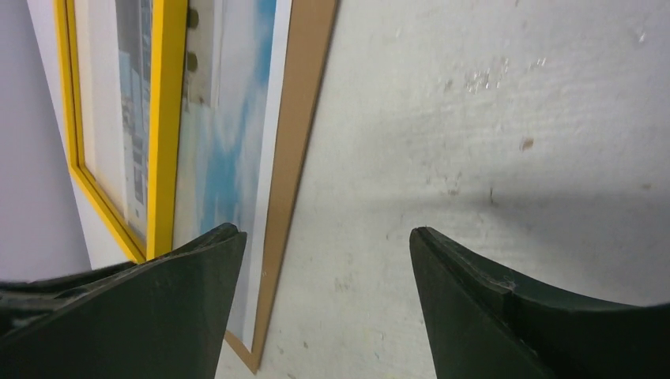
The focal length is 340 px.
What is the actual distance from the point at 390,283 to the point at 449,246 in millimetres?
104

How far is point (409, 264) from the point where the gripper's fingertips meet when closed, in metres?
0.071

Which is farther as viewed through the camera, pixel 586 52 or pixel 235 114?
pixel 235 114

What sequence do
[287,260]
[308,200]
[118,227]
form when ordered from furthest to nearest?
[118,227], [287,260], [308,200]

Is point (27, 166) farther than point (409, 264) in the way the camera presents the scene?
Yes

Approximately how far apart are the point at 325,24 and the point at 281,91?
0.055 metres

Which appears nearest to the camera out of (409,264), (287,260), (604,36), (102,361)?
(102,361)

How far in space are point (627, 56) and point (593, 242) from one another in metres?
0.071

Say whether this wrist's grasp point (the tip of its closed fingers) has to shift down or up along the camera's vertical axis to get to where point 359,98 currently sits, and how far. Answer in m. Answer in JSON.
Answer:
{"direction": "up", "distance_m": 0.071}

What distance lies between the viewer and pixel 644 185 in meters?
0.124

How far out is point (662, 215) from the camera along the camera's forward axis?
0.122m

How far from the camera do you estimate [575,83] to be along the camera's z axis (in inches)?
5.17

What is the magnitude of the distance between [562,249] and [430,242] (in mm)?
68

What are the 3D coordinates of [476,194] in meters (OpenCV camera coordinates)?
(0.069, 0.003, 0.164)

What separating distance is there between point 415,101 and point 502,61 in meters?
0.043

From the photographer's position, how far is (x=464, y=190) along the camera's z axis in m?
0.168

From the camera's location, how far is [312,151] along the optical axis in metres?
0.229

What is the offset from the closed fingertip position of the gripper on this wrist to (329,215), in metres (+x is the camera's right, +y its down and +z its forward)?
(0.001, -0.001, 0.081)

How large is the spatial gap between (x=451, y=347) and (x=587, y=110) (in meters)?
0.104

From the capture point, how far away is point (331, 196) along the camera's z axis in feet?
0.740

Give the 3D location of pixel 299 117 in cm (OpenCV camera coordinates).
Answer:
(-2.2, -4.8, 22.7)

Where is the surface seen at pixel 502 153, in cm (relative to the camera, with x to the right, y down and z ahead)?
(7.6, -1.6, 15.4)

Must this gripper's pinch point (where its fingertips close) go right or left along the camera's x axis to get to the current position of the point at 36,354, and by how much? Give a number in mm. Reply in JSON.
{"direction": "left", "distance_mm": 40}

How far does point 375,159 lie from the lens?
198mm

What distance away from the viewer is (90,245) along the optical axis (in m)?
0.665

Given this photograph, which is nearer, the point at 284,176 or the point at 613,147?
the point at 613,147

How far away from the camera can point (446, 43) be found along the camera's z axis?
16.0 cm
